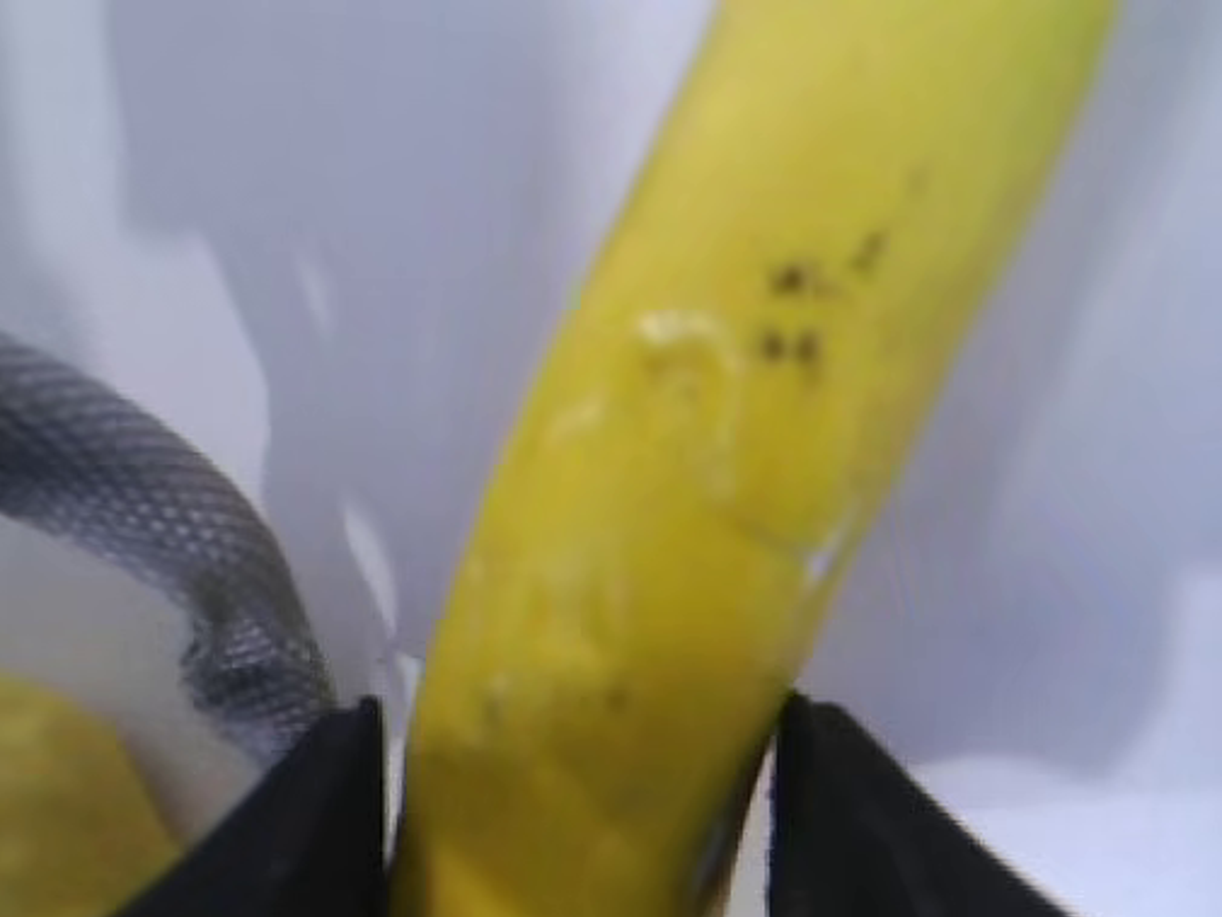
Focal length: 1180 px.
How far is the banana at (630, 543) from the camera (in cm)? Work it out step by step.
Actual size ~ 3.1 cm
Opposite edges: (486, 494), (823, 609)
Size in pixels = sqrt((823 - 486)**2 + (609 - 494)**2) = 356 px
Depth = focal length * actual size / size in pixels = 1180 * 3.1 / 356 = 10.3 cm
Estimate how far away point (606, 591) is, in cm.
9.7
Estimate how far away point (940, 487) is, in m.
0.129
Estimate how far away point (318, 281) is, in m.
0.153
